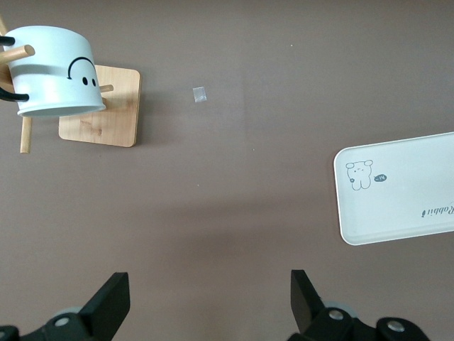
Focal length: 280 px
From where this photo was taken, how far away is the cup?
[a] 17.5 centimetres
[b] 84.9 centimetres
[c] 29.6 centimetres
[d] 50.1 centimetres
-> c
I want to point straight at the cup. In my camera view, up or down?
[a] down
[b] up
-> b
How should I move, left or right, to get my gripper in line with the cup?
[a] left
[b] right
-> a
